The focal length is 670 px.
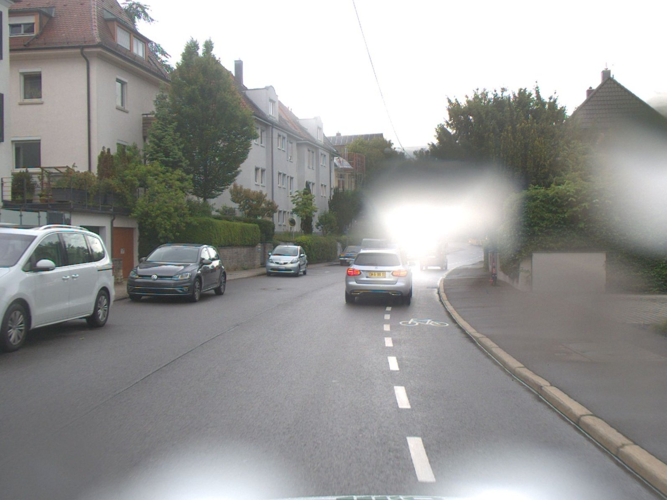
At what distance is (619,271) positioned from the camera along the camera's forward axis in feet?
69.5

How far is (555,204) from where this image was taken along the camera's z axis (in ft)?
71.1

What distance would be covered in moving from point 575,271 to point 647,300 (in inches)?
168

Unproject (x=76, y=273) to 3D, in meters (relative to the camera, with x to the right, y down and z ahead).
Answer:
(-4.09, 0.37, 10.87)

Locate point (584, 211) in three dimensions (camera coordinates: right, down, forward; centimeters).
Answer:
(804, -118, 2130)

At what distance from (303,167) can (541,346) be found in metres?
51.8

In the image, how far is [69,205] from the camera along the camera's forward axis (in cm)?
2525

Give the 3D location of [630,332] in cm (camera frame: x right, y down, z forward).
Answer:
(468, 125, 1049)

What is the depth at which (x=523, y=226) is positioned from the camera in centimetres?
2154

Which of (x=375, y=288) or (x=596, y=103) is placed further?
(x=596, y=103)

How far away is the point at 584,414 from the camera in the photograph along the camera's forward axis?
595cm

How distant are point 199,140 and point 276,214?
18364 mm

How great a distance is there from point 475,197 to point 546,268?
855 centimetres

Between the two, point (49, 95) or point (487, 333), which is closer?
point (487, 333)

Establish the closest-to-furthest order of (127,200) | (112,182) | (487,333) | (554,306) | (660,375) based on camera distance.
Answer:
(660,375) < (487,333) < (554,306) < (112,182) < (127,200)

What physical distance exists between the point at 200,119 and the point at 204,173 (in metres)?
3.32

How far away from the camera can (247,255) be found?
37381mm

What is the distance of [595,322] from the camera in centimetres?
1208

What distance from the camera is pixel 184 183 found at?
3080cm

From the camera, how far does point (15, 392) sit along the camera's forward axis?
659 centimetres

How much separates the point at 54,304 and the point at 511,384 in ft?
22.1

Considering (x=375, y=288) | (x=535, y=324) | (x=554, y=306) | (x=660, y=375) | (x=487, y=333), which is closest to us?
(x=660, y=375)

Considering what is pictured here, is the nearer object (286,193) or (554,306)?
(554,306)
